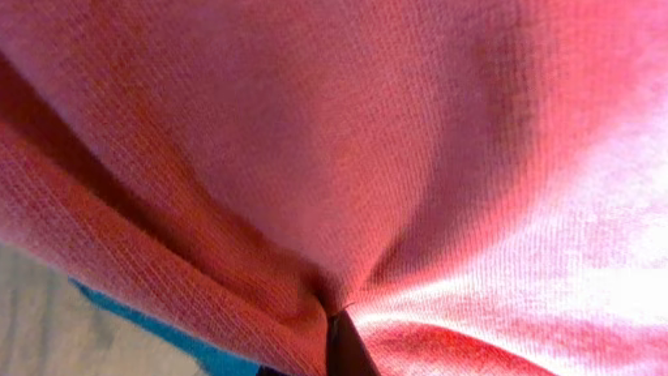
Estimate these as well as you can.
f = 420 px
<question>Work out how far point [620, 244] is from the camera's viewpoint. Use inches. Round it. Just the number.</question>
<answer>5</answer>
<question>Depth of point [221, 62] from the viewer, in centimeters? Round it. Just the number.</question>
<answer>11</answer>
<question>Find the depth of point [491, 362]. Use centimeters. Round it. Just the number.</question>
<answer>15</answer>
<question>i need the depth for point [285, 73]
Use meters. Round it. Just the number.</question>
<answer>0.11</answer>
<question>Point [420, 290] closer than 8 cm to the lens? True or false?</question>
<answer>False.</answer>
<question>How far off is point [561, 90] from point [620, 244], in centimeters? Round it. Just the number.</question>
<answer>5</answer>
